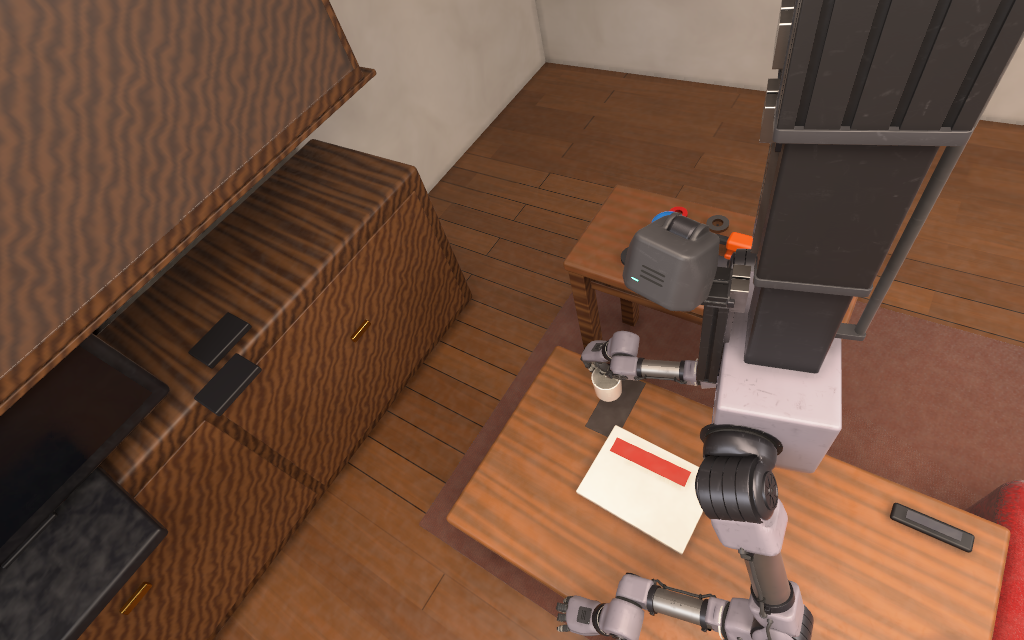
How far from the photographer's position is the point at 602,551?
61.80 inches

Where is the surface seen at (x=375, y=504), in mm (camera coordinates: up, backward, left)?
(-764, -2274, 565)

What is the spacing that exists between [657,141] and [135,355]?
2773 millimetres

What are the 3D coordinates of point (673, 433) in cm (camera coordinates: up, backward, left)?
(-35.7, -172.5, -50.8)

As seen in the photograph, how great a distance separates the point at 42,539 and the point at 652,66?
3.723 metres

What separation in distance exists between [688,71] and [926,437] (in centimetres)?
248.6

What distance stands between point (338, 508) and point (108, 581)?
3.267 feet

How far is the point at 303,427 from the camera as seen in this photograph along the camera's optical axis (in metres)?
2.088

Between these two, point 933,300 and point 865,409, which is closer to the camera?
point 865,409

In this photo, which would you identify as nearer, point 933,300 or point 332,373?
point 332,373

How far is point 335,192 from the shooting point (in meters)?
2.152

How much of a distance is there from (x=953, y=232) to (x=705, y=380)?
220.2cm

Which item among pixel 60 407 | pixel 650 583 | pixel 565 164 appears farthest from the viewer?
pixel 565 164

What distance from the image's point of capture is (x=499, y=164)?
3399 mm

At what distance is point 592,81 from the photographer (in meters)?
3.702

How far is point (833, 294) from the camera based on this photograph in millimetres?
696

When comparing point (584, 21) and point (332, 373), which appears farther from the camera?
point (584, 21)

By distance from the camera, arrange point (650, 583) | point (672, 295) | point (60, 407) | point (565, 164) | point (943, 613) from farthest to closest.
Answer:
1. point (565, 164)
2. point (60, 407)
3. point (943, 613)
4. point (650, 583)
5. point (672, 295)

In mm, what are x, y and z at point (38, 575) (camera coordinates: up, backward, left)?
(-653, -1402, 1209)

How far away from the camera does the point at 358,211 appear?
2051 millimetres

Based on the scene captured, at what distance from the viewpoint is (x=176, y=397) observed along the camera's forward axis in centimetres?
170.7

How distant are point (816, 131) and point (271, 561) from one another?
94.49 inches

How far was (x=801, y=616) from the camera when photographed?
963 mm
